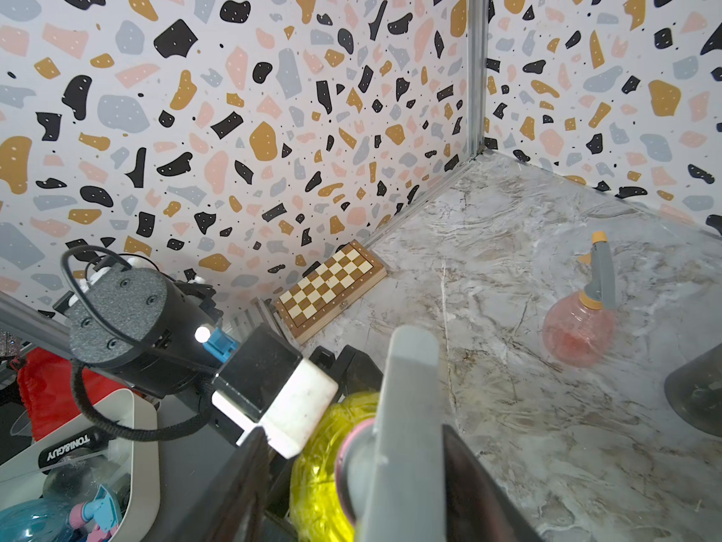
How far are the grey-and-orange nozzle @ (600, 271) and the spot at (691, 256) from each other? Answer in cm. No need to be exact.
Approximately 32 cm.
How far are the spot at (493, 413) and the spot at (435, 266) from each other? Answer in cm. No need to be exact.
Approximately 29 cm.
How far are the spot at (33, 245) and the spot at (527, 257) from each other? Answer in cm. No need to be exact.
Approximately 85 cm.
